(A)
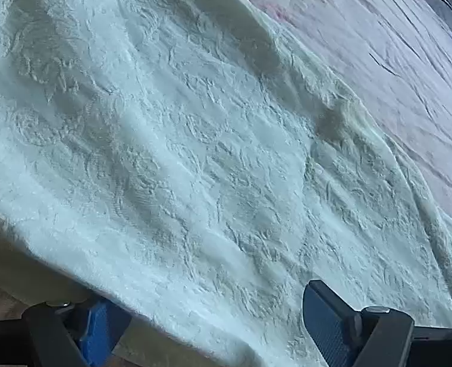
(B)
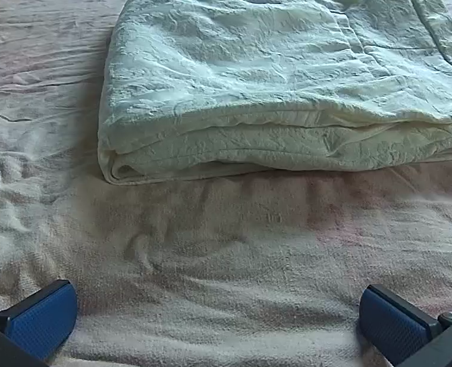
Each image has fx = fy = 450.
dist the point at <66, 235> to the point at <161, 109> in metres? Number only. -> 0.064
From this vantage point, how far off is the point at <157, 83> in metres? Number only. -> 0.212
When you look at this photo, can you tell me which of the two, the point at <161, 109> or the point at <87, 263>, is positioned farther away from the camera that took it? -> point at <161, 109>
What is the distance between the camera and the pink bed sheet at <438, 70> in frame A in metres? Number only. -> 0.518
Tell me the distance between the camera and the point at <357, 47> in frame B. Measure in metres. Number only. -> 0.290
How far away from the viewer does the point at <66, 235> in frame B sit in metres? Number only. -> 0.162
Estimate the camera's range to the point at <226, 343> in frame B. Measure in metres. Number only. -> 0.132
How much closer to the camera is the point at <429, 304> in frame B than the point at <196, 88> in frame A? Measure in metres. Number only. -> 0.063
